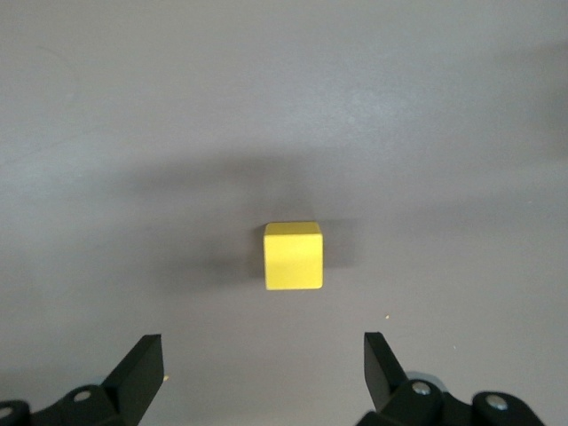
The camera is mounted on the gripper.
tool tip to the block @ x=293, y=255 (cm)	13.3
